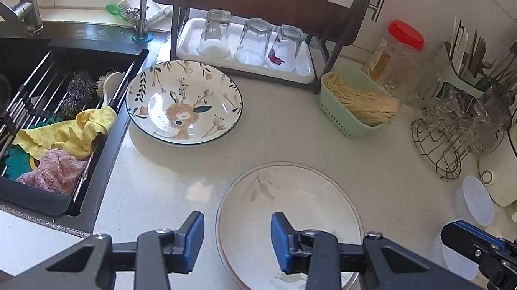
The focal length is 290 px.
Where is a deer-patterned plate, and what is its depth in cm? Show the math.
Location: (180, 102)
Edge pixels: (125, 102), (242, 102)
Size in the image = 242 - 125 = 117 px
Real size ≈ 18.1 cm
Distance = focal length × real size / size in the image = 290 × 18.1 / 117 = 44.9 cm
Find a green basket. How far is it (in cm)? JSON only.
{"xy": [342, 118], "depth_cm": 46.7}
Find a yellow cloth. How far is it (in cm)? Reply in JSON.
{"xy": [74, 137], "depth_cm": 42.2}
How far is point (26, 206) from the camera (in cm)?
30.4
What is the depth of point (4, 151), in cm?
40.3
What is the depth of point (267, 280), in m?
0.321
